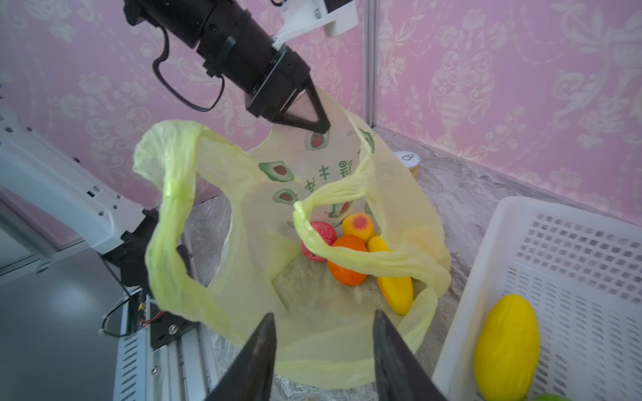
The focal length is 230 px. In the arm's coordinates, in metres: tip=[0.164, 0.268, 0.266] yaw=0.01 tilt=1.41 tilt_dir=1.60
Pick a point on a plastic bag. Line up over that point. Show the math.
Plastic bag: at (347, 166)
Going straight down, the gripper lands: below the image
Error right in the image ~ 0.032 m
Error up in the image ~ 0.243 m
Image right, in the arm's axes = (cos(yaw), sin(yaw)) = (cos(0.01), sin(0.01)) = (1.000, 0.010)
Image up, in the arm's axes = (-sin(yaw), cos(yaw)) = (-0.010, 1.000)
Move = error right * image right + error up * image up = 0.032 * (1.000, 0.010) + 0.243 * (-0.010, 1.000) = (0.030, 0.243) m
Goal = tip + move = (0.164, 0.268) + (0.030, 0.243) = (0.194, 0.511) m
Distance to move = sqrt(0.030**2 + 0.243**2) = 0.245 m
Lined up before moving (within 0.02 m)? 0.245 >= 0.02, so no
